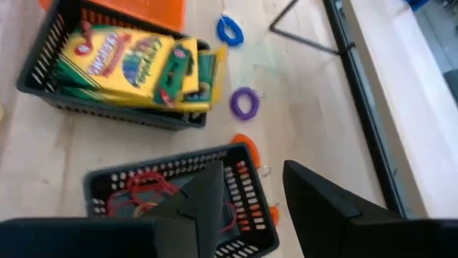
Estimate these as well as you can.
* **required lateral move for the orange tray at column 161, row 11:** left
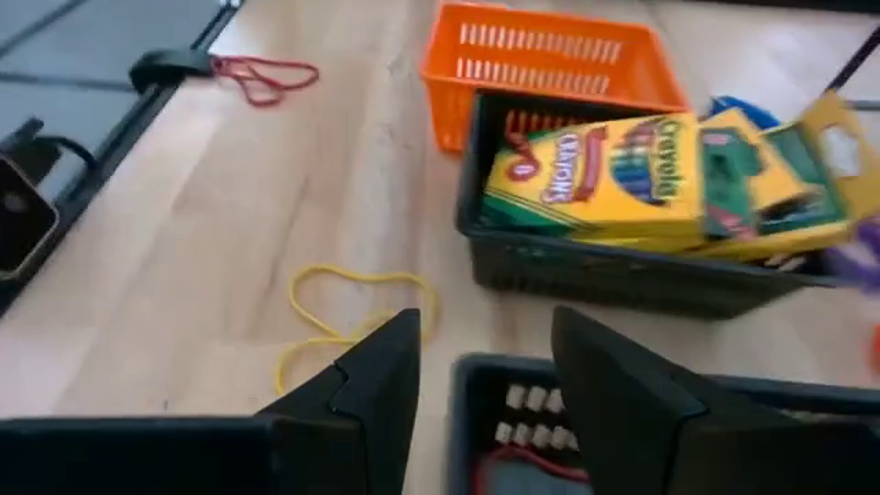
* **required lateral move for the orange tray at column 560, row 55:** right
